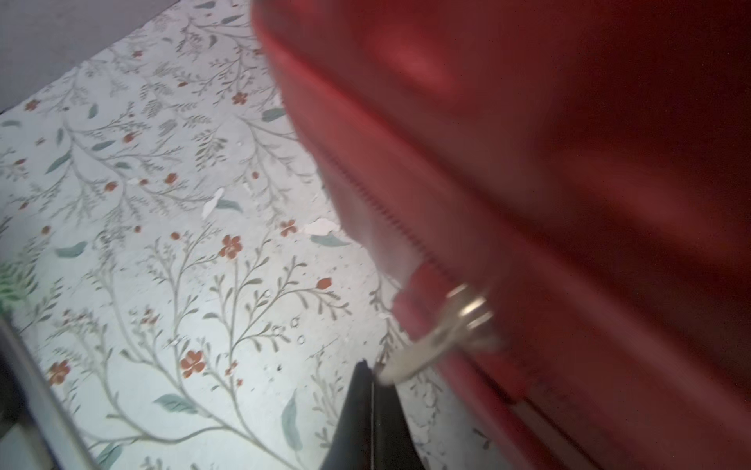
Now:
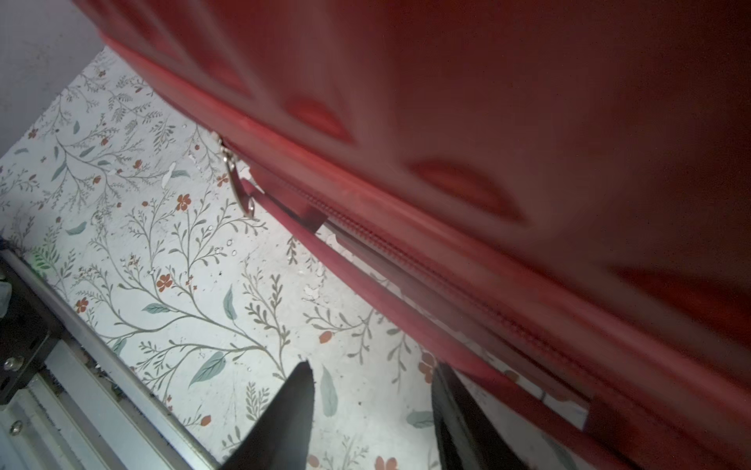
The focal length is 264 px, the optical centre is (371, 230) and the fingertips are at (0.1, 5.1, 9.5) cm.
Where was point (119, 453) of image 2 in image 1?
out of view
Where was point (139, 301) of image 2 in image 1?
[151, 386]
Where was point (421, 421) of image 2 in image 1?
out of view
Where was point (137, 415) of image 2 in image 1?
out of view
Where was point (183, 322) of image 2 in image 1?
[216, 438]
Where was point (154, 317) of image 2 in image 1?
[171, 418]
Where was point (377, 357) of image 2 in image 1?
out of view
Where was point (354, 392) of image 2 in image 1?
out of view
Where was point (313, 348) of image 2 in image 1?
out of view
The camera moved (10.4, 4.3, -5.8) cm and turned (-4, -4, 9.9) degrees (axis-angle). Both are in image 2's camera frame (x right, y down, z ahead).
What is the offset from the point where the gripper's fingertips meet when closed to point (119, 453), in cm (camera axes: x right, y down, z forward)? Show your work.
Match in image 1: out of view, so can't triangulate
Estimated depth ≈ 20.5 cm
Right of the camera ≈ -19.7 cm
Down from the camera ≈ 16.2 cm
From the fingertips = (right, down, depth) - fingertips = (-19.7, 16.2, 20.5) - (0.1, 5.1, 9.5) = (-19.8, 11.1, 11.0) cm
Would closing now pinch that exact spot? no
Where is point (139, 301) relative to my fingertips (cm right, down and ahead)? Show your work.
Match in image 1: (151, 386)
Lens distortion: small
Without the rotation = (151, 386) rotated by (4, 4, -9.9) degrees = (214, 386)
Shift in y = 386 - 301 = 85 px
Pixels from centre = 386 - 230 = 156 px
Depth = (focal length * move down - pixels from centre * move ahead) / shift = (264 * 4.3 - 156 * (-5.8)) / 85 = (1135.2 - (-904.8)) / 85 = 2040 / 85 = 24.0 cm
Right of the camera ≈ -21.2 cm
Down from the camera ≈ 6.1 cm
From the fingertips = (right, down, depth) - fingertips = (-21.2, 6.1, 24.0) - (0.1, 5.1, 9.5) = (-21.3, 1.0, 14.5) cm
Would closing now pinch that exact spot? no
